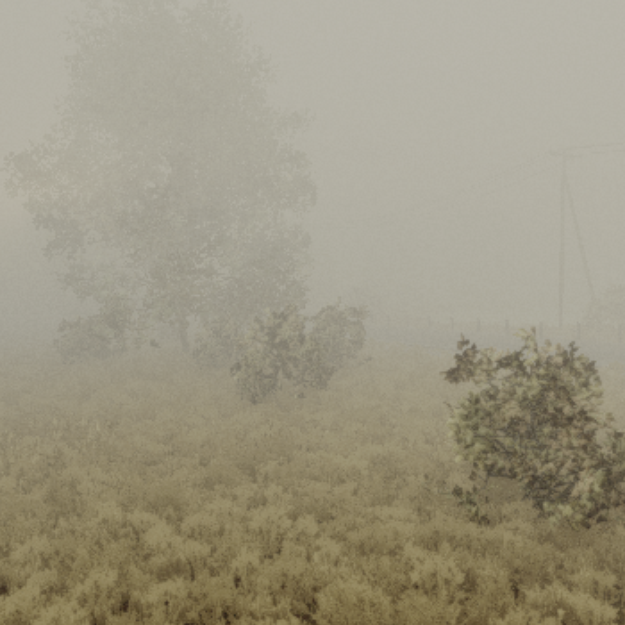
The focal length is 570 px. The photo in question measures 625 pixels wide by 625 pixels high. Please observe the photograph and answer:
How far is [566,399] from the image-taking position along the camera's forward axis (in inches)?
328

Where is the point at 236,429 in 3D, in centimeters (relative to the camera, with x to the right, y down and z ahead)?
(-196, 295, 1427)

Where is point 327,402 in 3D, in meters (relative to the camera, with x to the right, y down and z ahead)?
(0.38, 2.71, 17.25)

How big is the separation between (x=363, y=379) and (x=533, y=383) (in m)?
13.5

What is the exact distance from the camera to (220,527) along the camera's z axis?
926cm

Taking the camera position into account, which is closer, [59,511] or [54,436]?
[59,511]

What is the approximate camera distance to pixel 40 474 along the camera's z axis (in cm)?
1148

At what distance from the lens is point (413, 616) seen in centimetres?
611

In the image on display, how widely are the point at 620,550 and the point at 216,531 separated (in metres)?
5.62

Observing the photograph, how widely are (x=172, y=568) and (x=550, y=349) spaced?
21.7 ft

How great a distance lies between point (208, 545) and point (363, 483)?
9.96ft

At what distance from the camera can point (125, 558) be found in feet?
25.5

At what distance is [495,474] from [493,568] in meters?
2.35

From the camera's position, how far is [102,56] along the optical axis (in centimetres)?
2820

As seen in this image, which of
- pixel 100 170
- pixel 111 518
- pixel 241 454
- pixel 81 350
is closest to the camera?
pixel 111 518

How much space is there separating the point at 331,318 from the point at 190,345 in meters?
13.3

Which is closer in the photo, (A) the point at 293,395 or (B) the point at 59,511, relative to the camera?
(B) the point at 59,511

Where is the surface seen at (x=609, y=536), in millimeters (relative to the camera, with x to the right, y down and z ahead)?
(4180, 3187, 8491)

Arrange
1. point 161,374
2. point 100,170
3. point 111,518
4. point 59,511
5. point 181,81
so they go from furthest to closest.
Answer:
point 100,170 → point 181,81 → point 161,374 → point 59,511 → point 111,518

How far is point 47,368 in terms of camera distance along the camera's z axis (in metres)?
27.1

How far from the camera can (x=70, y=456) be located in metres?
12.8

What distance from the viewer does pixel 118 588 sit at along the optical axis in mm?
7132
